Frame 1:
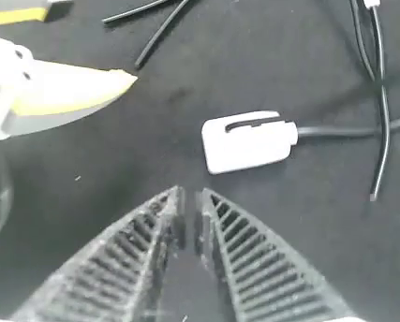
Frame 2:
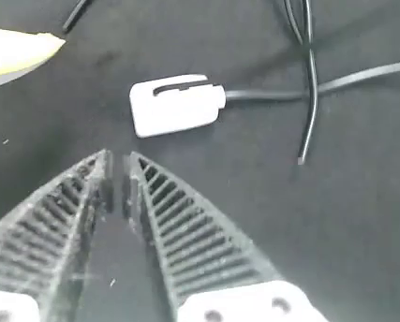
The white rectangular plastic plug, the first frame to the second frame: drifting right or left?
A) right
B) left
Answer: B
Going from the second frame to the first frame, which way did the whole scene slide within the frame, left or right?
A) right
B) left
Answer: A
